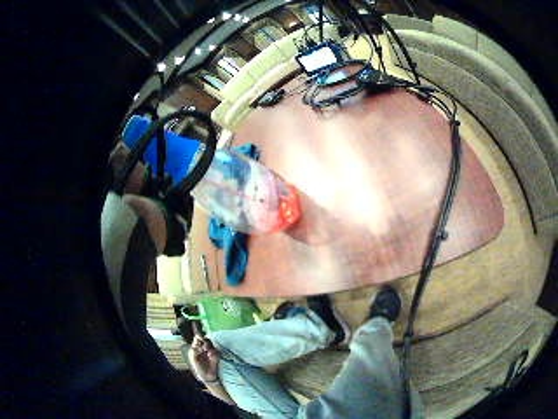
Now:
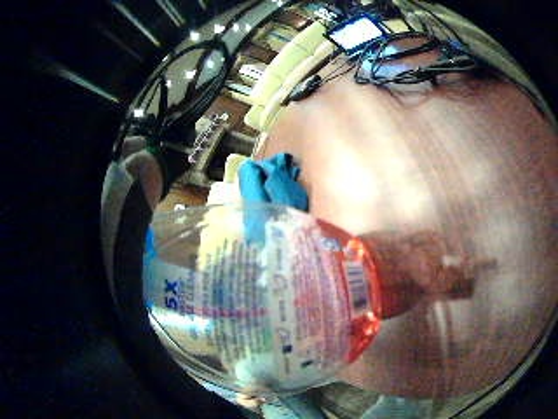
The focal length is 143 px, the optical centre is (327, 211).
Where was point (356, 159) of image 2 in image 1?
[290, 147]
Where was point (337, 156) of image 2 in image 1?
[281, 146]
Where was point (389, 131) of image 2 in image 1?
[310, 132]
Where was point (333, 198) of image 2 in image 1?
[276, 167]
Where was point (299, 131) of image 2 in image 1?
[260, 131]
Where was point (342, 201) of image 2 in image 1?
[280, 168]
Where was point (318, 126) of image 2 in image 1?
[273, 129]
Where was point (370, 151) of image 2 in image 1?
[298, 142]
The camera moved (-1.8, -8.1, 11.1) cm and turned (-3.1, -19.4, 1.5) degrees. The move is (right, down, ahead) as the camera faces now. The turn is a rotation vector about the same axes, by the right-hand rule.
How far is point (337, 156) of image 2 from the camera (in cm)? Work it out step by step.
Match in image 1: (281, 146)
Lens distortion: too large to triangulate
Depth by eye: about 16.3 cm
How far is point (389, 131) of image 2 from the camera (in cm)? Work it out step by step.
Match in image 1: (310, 132)
Lens distortion: too large to triangulate
Depth by eye: about 11.9 cm
